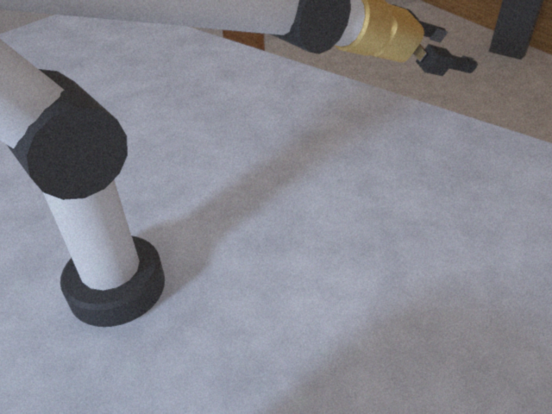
Is the camera closer to the spot at <441, 28> than to the spot at <155, 273>?
No.
Is the camera closer to the spot at <288, 265> than to the spot at <312, 75>?
Yes.
Is the camera closer to the spot at <506, 228> than to the spot at <133, 314>?
No.
